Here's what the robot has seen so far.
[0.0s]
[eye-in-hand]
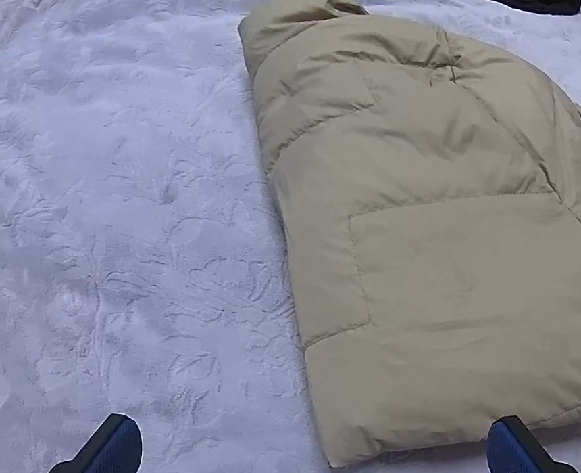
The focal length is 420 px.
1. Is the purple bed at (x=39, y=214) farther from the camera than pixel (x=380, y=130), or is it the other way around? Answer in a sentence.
Of the pair the purple bed at (x=39, y=214) and pixel (x=380, y=130), the one farther out is the purple bed at (x=39, y=214).
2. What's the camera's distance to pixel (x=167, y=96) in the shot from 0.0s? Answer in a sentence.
Pixel (x=167, y=96) in the shot from 0.0s has a depth from the camera of 15.1 inches.
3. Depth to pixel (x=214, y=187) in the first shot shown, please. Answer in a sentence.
In camera coordinates, pixel (x=214, y=187) in the first shot shown has a depth of 13.1 inches.
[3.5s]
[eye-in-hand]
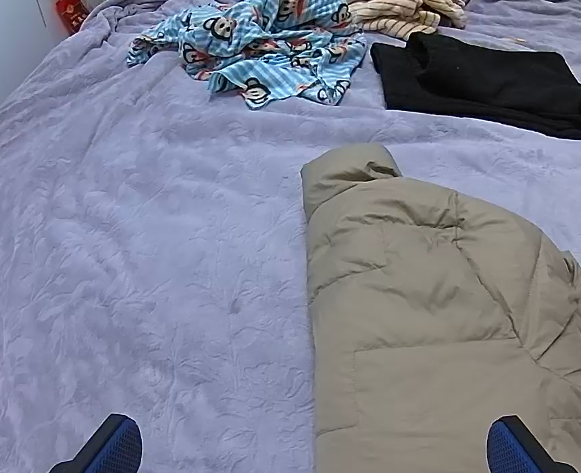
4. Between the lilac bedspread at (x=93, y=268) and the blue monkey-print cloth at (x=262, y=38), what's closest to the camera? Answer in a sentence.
In the depth comparison of the lilac bedspread at (x=93, y=268) and the blue monkey-print cloth at (x=262, y=38), the closer one is the lilac bedspread.
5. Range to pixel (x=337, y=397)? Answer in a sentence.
From the viewpoint of this photo, pixel (x=337, y=397) is 11.6 inches away.
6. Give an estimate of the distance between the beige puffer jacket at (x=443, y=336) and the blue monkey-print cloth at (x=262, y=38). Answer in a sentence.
Measured point to point, the beige puffer jacket at (x=443, y=336) and the blue monkey-print cloth at (x=262, y=38) are 25.9 inches apart.
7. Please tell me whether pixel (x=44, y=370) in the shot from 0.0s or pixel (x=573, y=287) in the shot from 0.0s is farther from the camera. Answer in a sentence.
Seen from the camera, of pixel (x=44, y=370) in the shot from 0.0s and pixel (x=573, y=287) in the shot from 0.0s the further one is pixel (x=44, y=370) in the shot from 0.0s.
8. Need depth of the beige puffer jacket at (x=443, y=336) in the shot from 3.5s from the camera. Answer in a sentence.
The estimated depth of the beige puffer jacket at (x=443, y=336) in the shot from 3.5s from the camera is 11.5 inches.
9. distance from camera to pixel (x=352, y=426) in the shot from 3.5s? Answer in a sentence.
The distance between the lens and pixel (x=352, y=426) in the shot from 3.5s is 10.9 inches.
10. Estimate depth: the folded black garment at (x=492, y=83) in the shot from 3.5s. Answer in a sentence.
From where the picture was taken, the folded black garment at (x=492, y=83) in the shot from 3.5s is about 26.7 inches away.
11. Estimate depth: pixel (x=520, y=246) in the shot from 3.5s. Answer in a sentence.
Along the camera's viewing axis, pixel (x=520, y=246) in the shot from 3.5s is 11.7 inches out.
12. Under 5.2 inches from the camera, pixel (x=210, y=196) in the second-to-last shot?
no
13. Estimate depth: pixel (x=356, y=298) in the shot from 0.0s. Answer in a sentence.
The picture puts pixel (x=356, y=298) in the shot from 0.0s at a depth of 8.1 inches.
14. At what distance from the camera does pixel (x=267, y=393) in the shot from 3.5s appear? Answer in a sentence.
Pixel (x=267, y=393) in the shot from 3.5s sits 14.7 inches from the camera.
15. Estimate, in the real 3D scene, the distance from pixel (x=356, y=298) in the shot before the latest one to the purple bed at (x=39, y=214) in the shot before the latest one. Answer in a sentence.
In the real scene, pixel (x=356, y=298) in the shot before the latest one and the purple bed at (x=39, y=214) in the shot before the latest one are separated by 10.9 inches, point to point.
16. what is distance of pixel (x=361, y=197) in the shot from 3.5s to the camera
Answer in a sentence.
The range from the camera to pixel (x=361, y=197) in the shot from 3.5s is 15.2 inches.
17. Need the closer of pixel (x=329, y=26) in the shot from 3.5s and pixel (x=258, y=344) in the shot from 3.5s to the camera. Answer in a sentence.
Weighing pixel (x=329, y=26) in the shot from 3.5s against pixel (x=258, y=344) in the shot from 3.5s for camera distance, the nearer is pixel (x=258, y=344) in the shot from 3.5s.
